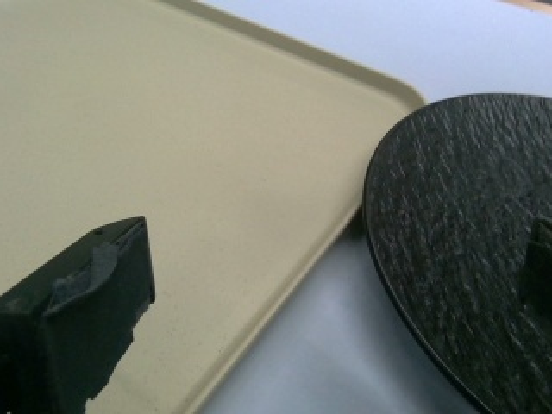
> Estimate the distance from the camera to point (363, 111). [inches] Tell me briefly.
Depth: 9.4 inches.
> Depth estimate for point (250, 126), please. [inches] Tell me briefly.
About 9.0 inches.
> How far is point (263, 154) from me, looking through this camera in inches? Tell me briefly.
Roughly 8.4 inches from the viewpoint.
